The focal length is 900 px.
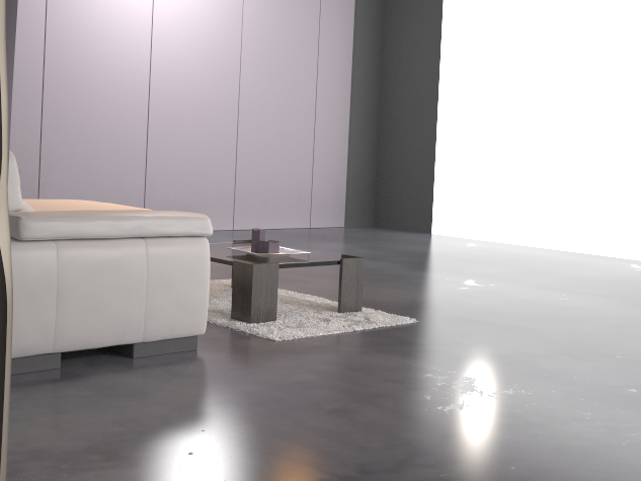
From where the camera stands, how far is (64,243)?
3123mm

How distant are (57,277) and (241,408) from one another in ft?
2.69

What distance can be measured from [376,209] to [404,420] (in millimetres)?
7438

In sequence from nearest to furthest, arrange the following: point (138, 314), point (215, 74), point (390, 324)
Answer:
point (138, 314) < point (390, 324) < point (215, 74)

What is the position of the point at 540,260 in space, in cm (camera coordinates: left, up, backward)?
(-180, -16, -736)

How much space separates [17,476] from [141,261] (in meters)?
1.24

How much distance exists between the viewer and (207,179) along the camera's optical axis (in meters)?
8.55

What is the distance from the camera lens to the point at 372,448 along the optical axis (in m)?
2.48

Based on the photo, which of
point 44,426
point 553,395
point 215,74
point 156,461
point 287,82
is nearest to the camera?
point 156,461

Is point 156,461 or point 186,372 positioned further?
point 186,372

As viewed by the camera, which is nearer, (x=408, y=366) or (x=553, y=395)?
(x=553, y=395)

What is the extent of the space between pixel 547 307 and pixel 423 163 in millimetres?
4725

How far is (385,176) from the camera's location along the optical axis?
9987 millimetres

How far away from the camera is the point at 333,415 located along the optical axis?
2.76 m

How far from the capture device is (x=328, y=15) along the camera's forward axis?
9350 mm

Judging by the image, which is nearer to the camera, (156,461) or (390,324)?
(156,461)

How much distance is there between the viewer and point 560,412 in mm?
2902

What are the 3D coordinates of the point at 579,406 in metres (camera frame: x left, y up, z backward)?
(-0.85, -0.54, -2.98)

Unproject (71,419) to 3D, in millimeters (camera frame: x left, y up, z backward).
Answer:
(708, -507, -2611)

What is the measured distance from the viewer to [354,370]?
11.0 feet

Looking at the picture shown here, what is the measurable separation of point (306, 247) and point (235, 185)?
1.55 meters

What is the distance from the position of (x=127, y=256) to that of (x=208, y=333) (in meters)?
0.73

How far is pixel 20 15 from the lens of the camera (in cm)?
718
